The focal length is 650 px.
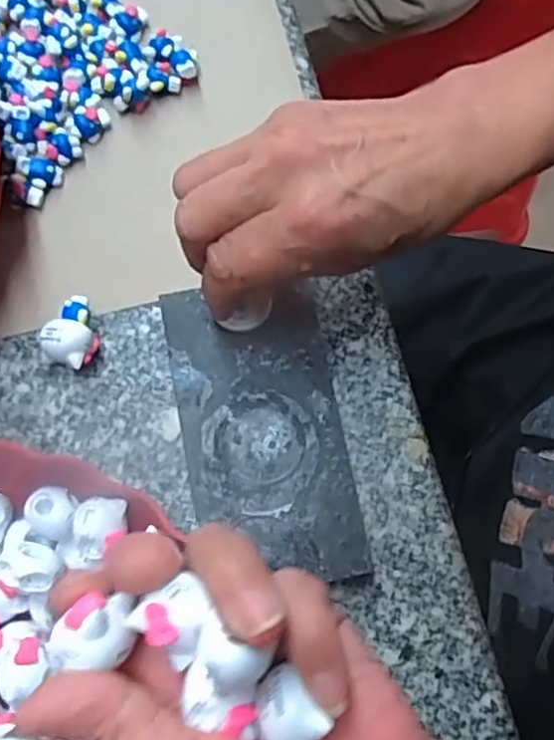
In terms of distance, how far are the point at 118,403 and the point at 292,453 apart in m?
0.09

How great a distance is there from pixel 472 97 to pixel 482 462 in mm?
224

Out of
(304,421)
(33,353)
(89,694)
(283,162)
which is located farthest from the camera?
(33,353)

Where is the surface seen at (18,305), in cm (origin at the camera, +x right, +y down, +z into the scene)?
(-13.4, -3.3, 35.3)

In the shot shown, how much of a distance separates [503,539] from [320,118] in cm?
23.4

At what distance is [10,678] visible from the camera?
257mm

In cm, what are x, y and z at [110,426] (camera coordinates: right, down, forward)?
(-8.1, 2.9, 32.6)

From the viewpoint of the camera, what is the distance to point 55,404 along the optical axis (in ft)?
1.09

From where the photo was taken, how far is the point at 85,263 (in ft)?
1.20

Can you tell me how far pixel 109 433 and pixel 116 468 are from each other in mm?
18

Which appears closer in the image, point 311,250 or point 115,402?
point 311,250

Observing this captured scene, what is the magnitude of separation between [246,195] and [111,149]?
16.2 cm

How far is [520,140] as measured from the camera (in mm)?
265

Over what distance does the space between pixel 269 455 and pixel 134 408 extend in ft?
0.25

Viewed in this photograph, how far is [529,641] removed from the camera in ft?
1.02

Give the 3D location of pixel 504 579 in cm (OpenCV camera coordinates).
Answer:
(12.3, 11.3, 33.6)

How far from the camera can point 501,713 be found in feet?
0.91

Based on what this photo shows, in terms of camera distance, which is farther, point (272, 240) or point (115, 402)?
point (115, 402)

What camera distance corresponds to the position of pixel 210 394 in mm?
307

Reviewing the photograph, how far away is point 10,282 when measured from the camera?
1.160 feet

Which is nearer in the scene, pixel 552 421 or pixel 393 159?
pixel 393 159

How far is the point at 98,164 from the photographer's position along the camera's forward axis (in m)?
0.37

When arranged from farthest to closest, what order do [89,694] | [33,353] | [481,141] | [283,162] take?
[33,353]
[481,141]
[283,162]
[89,694]
